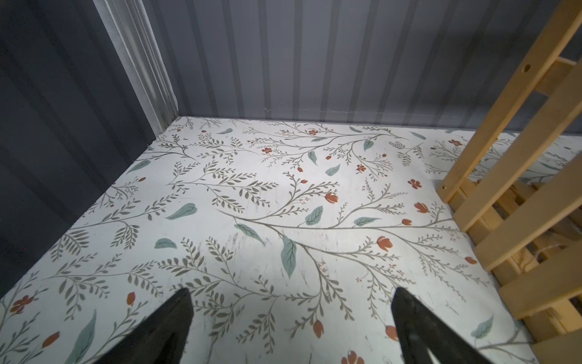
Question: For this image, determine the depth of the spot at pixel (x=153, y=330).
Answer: 70 millimetres.

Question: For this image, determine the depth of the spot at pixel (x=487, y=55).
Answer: 336 millimetres.

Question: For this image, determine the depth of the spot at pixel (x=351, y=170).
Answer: 287 millimetres.

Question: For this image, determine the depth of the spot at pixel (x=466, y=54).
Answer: 337 millimetres.

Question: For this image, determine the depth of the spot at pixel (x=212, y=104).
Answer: 418 millimetres.

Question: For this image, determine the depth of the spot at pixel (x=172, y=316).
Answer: 80 millimetres.

